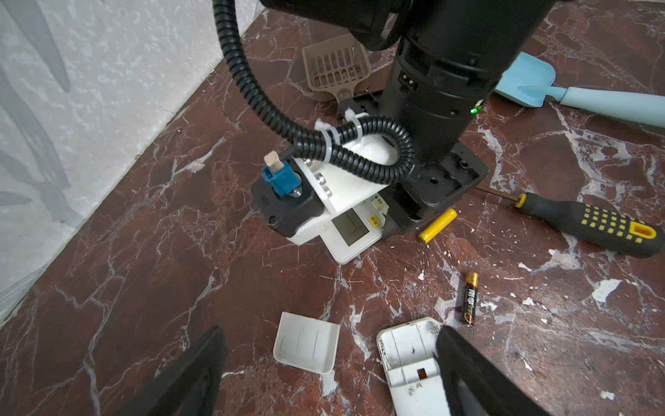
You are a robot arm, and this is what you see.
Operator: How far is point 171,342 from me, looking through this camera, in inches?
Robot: The depth is 9.2 inches.
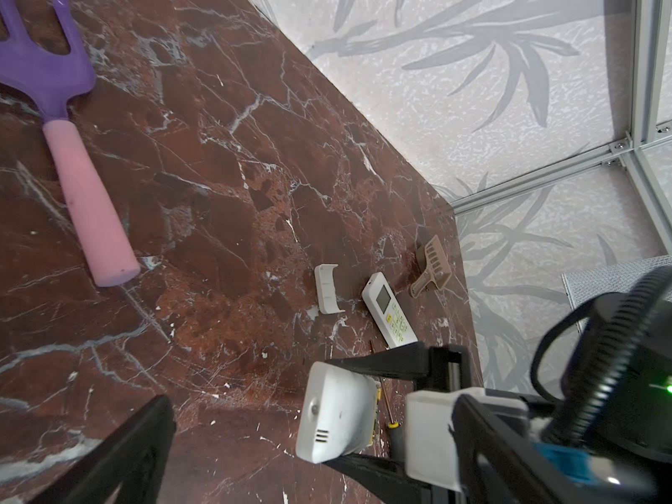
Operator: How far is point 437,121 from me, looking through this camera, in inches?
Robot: The depth is 24.4 inches.
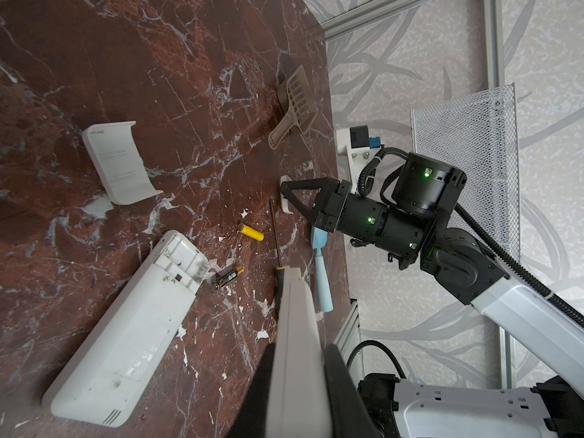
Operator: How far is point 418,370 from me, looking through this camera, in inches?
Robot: The depth is 27.4 inches.
